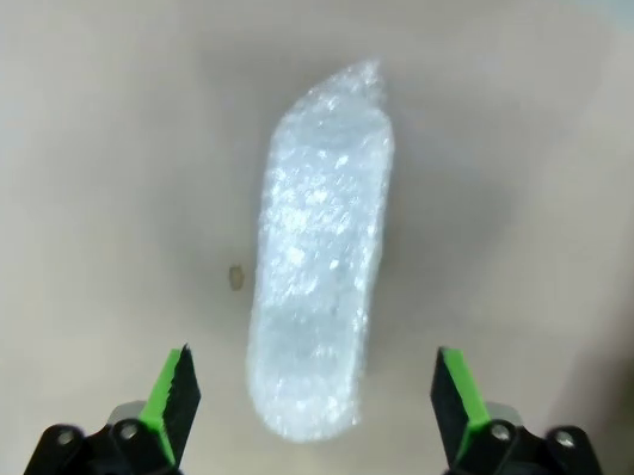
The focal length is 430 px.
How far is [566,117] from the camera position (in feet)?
0.777

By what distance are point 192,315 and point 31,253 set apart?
0.139m

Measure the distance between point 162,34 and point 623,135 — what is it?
0.311 meters

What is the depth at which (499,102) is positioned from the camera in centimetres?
23.9

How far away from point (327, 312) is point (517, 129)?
0.162m

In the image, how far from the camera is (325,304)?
0.188 m

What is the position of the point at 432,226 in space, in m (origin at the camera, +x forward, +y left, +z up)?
(0.255, -0.070, 0.007)

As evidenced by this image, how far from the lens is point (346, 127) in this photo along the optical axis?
0.176m

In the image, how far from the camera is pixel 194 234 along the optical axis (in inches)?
10.48

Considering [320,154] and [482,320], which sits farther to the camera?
[482,320]

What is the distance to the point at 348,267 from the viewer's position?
0.185 meters

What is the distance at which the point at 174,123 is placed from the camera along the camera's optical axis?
0.255m

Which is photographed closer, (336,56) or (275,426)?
(275,426)

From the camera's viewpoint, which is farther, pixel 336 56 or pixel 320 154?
pixel 336 56

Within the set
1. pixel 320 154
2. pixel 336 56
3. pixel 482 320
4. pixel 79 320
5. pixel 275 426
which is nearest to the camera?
pixel 320 154

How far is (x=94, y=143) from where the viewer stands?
0.854ft

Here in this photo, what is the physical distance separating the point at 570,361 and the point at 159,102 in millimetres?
330

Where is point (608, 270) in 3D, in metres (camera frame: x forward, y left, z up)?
(0.252, -0.201, -0.023)

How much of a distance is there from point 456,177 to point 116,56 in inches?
9.10

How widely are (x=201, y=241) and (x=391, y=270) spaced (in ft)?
0.391

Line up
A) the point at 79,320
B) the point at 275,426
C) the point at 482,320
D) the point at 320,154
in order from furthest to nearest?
the point at 79,320 → the point at 482,320 → the point at 275,426 → the point at 320,154

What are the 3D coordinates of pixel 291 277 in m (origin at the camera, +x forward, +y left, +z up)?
(0.187, 0.011, -0.017)

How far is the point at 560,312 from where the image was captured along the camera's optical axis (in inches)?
10.20
